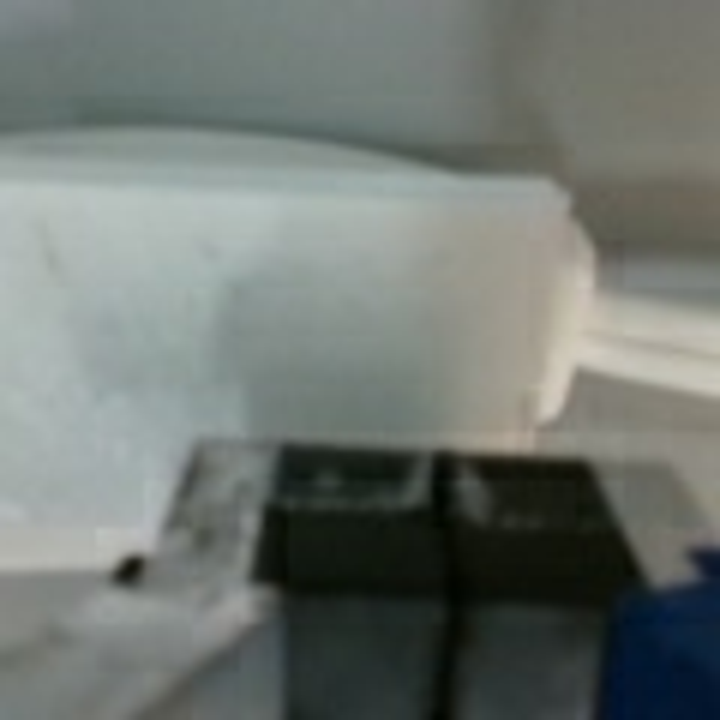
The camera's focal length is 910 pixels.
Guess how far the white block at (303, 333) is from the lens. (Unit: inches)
2.4 inches
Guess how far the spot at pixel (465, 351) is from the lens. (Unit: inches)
2.4 inches
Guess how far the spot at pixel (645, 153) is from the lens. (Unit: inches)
3.0 inches
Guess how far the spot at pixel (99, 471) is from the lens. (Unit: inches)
2.6 inches
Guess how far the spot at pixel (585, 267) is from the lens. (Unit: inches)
2.6 inches
